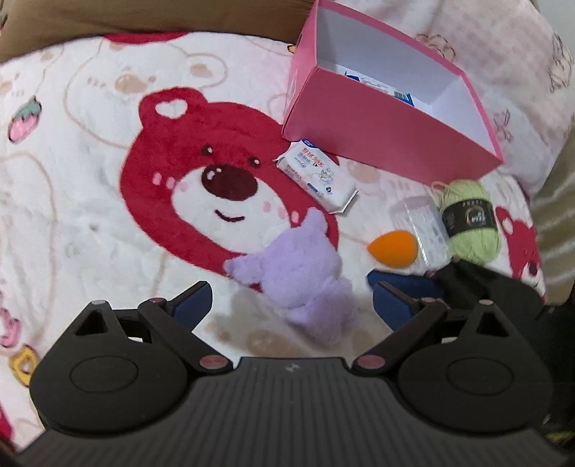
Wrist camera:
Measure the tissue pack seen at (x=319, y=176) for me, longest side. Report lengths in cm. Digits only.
8.4
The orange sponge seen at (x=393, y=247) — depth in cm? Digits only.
25.4
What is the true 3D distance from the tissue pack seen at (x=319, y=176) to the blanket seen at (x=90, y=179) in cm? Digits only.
23.1
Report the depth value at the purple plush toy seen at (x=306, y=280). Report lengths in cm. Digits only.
20.0
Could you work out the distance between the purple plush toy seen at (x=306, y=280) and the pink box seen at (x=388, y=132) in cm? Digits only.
17.8
